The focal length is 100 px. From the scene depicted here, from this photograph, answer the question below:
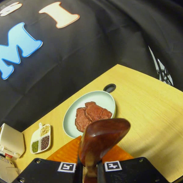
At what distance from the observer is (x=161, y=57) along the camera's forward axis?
429 millimetres

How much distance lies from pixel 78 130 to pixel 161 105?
246mm

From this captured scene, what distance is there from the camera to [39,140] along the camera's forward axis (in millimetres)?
317

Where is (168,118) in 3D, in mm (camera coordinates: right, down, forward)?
(179, 66, 165)

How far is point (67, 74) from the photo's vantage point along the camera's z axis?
53.3 centimetres

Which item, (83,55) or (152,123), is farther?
(83,55)

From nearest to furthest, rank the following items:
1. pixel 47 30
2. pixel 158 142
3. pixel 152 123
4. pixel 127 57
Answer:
pixel 158 142, pixel 152 123, pixel 47 30, pixel 127 57

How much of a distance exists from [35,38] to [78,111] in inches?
19.28

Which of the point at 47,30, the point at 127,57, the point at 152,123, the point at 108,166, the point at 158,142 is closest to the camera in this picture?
the point at 108,166

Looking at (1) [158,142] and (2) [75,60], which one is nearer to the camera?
(1) [158,142]

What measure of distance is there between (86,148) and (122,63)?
59.3cm

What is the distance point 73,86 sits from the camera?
570mm

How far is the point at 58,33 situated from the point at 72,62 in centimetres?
21.3

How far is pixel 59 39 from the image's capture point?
0.439 m

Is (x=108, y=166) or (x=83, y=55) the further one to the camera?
(x=83, y=55)

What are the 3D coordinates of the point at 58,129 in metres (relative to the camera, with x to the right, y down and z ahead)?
(-0.126, 0.166, 0.339)

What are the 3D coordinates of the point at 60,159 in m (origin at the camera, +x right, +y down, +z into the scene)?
(-0.030, 0.076, 0.070)

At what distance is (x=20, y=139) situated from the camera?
37.3 cm

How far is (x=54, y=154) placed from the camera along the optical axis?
78 millimetres

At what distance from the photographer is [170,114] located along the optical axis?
168mm

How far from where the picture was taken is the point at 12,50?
37.5 cm

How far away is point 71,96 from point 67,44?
322 millimetres

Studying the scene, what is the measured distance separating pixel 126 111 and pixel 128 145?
0.105 m
